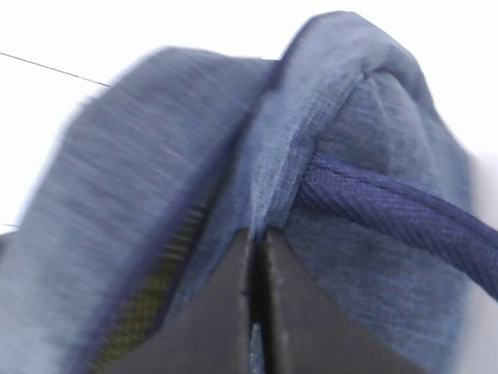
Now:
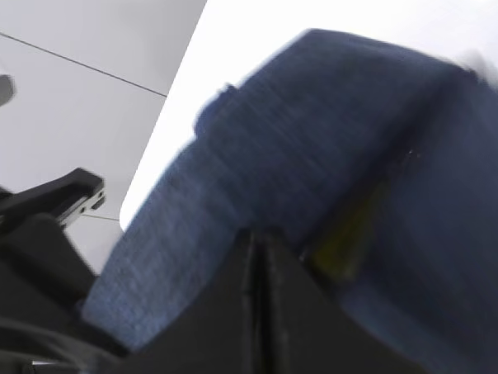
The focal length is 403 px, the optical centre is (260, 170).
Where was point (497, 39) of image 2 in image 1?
out of view
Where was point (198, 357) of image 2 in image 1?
on the gripper
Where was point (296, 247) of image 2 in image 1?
moved
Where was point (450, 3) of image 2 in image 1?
out of view
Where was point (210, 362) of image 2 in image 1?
on the gripper
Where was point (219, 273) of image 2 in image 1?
on the gripper
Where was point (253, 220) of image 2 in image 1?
moved
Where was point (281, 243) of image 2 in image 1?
on the gripper
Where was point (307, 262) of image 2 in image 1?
moved
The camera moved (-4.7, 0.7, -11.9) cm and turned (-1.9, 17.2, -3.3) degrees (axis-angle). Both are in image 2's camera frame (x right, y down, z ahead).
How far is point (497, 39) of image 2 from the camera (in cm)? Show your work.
In image 1: out of view, so can't triangulate
Estimated depth ≈ 30.3 cm
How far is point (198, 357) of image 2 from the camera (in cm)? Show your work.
In image 1: it moves with the camera, so can't triangulate
Estimated depth ≈ 6.2 cm
